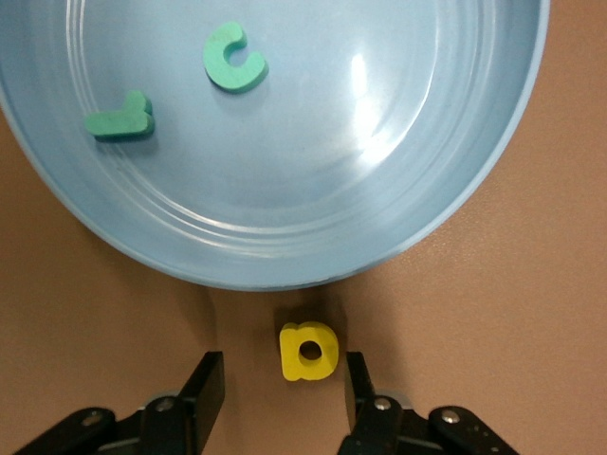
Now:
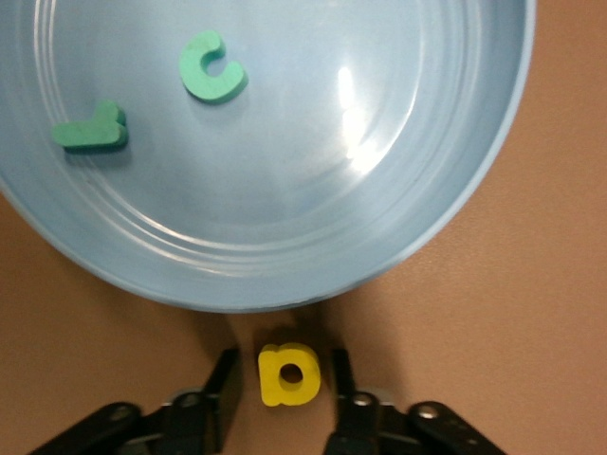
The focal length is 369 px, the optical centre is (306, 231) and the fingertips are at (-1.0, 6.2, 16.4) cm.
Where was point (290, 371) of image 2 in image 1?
[309, 348]
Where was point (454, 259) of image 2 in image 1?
[467, 241]
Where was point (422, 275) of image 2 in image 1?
[436, 257]
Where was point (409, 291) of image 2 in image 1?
[423, 272]
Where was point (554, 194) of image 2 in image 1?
[566, 178]
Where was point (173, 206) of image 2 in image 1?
[197, 191]
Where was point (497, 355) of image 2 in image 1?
[508, 334]
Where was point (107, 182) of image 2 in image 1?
[136, 169]
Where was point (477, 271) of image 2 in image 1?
[490, 253]
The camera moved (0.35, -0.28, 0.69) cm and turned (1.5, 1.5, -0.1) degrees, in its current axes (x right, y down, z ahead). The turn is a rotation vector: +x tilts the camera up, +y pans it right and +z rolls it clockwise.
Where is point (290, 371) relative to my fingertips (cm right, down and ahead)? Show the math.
Same point in image 1: (309, 348)
Lens distortion: small
Without the rotation = (309, 348) rotated by (-1.5, -1.5, 0.1) degrees = (299, 359)
Shift in y = 359 - 371 = -12 px
Pixels from centre = 359 - 231 = 128 px
Depth = (focal length * move down - pixels from centre * move ahead) / shift = (369 * (-0.28) - 128 * 0.69) / (-12) = (-103.32 - 88.32) / (-12) = -191.64 / (-12) = 16.0 cm
Right of the camera = (x - centre x) * depth / focal length = (290 - 306) * 16.0 / 369 = -0.7 cm
Down from the camera = (y - centre y) * depth / focal length = (371 - 231) * 16.0 / 369 = 6.1 cm
From the fingertips = (right, down, depth) - fingertips = (-0.7, 6.1, 16.0) - (-1.0, 6.2, 16.4) = (0.3, -0.1, -0.4) cm
Between the fingers? yes
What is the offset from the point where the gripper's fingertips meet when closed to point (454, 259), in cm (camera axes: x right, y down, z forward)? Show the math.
Same point in image 1: (467, 241)
Lens distortion: small
Without the rotation = (467, 241) rotated by (-1.5, -1.5, 0.1) degrees = (456, 251)
Shift in y = 251 - 259 = -8 px, too small to triangulate
Depth by eye: about 15.1 cm
Right of the camera = (x - centre x) * depth / focal length = (454 - 306) * 15.1 / 369 = 6.1 cm
Down from the camera = (y - centre y) * depth / focal length = (259 - 231) * 15.1 / 369 = 1.1 cm
From the fingertips = (right, down, depth) - fingertips = (6.1, 1.1, 15.1) - (-1.0, 6.2, 16.4) = (7.1, -5.1, -1.3) cm
Between the fingers? no
